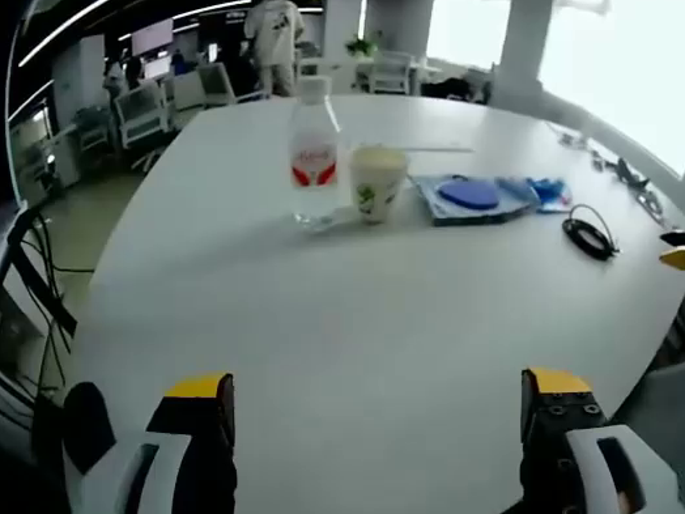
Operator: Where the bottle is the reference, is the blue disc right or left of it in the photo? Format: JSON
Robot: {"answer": "right"}
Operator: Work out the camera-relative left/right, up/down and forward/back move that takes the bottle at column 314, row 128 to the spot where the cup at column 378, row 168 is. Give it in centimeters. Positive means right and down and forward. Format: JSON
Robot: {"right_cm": 6.3, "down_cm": 2.7, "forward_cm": 4.9}
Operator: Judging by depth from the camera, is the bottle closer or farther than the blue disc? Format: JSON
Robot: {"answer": "closer"}
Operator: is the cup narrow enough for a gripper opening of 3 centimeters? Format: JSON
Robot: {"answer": false}
